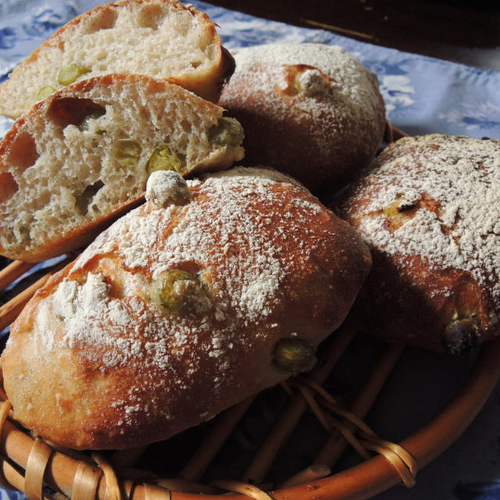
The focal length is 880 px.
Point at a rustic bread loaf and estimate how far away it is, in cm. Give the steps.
Location: (305, 110)
Edge pixels: (233, 55), (374, 154)
Size in pixels = sqrt((374 - 233)**2 + (154 - 55)**2) = 172 px
Actual size ~ 9.5 cm
Depth = focal length * actual size / size in pixels = 880 * 9.5 / 172 = 48.6 cm
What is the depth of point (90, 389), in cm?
37.3
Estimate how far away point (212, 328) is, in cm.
37.4
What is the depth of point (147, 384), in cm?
37.0
